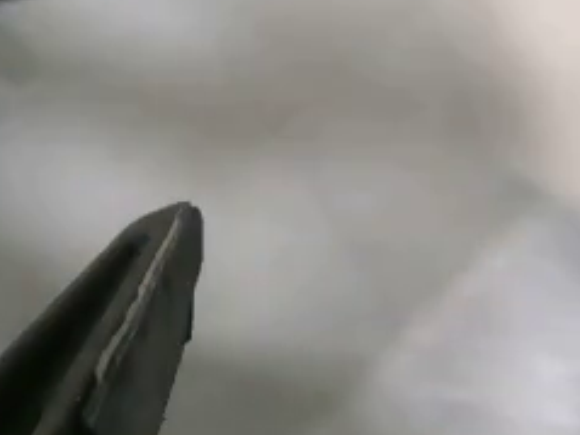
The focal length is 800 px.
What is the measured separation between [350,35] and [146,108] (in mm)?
179

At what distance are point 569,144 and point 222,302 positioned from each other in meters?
0.36

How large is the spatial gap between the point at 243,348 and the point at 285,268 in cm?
9.7

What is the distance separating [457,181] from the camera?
85.3 centimetres

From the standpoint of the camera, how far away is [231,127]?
0.69 meters

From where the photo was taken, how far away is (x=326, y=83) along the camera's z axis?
0.71 m

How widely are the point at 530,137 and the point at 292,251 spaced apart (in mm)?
255

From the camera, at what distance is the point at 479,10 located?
2.150 feet

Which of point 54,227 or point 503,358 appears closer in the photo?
point 54,227

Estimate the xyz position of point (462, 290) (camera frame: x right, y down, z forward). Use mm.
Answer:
(210, 90, 955)

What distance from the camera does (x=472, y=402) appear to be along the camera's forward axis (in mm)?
946

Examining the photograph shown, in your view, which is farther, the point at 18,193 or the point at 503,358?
the point at 503,358

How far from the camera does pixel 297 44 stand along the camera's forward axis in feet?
2.21

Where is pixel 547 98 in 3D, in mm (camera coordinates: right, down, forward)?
(218, -101, 658)

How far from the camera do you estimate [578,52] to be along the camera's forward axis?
1.877ft

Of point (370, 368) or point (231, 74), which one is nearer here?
point (231, 74)

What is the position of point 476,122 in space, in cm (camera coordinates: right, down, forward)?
(19.5, -9.8, 81.7)

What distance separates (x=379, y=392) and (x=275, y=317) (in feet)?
0.74

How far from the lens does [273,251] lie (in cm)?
78.5

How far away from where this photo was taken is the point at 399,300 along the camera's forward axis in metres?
0.91

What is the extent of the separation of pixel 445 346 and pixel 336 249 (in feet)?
0.84
